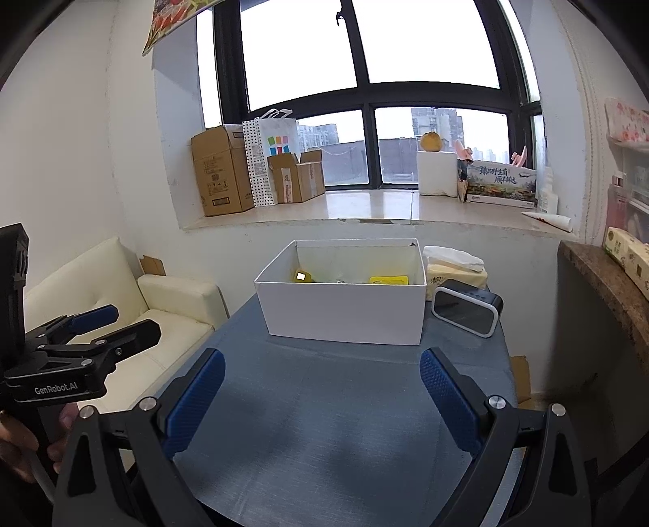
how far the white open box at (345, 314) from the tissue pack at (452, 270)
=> 241 millimetres
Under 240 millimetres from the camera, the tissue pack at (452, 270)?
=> no
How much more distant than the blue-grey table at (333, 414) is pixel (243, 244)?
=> 537 millimetres
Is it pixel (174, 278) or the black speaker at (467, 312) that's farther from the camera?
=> pixel (174, 278)
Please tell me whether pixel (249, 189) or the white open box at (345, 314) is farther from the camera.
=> pixel (249, 189)
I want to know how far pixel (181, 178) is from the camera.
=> 889 millimetres
